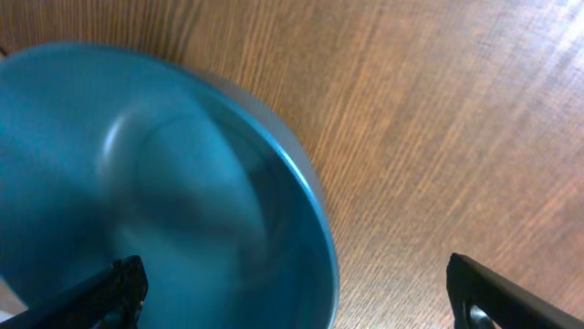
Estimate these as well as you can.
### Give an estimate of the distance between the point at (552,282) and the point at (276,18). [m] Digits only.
0.20

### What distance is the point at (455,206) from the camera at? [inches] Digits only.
6

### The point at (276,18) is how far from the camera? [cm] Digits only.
14

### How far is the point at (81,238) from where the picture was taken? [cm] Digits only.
17

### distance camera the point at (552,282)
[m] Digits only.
0.16

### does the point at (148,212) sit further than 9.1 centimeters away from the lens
yes

